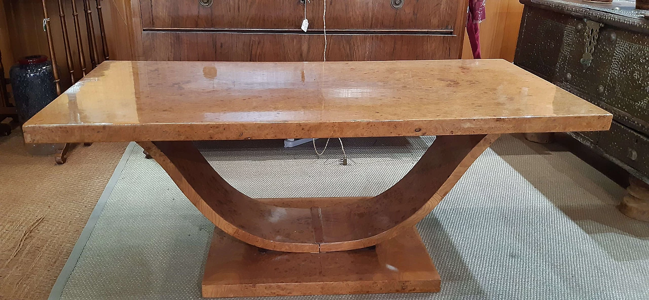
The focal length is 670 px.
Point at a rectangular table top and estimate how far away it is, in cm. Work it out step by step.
Location: (304, 100)
Endpoints: (23, 128), (609, 114)
Span in pixels = √((609 − 23)² + (128 − 114)²) = 586 px
Real span ≈ 204.3 cm
Depth = focal length × real span ÷ span in pixels = 670 × 204.3 ÷ 586 = 233.6 cm
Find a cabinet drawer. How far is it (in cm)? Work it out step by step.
Location: (295, 46)
Endpoints: (145, 46), (461, 46)
Span in pixels = 461 − 145 = 316 px
Real span ≈ 161.3 cm
Depth = focal length × real span ÷ span in pixels = 670 × 161.3 ÷ 316 = 342.0 cm
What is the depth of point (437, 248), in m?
2.797
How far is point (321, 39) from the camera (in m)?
3.406
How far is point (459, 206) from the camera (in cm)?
310.7
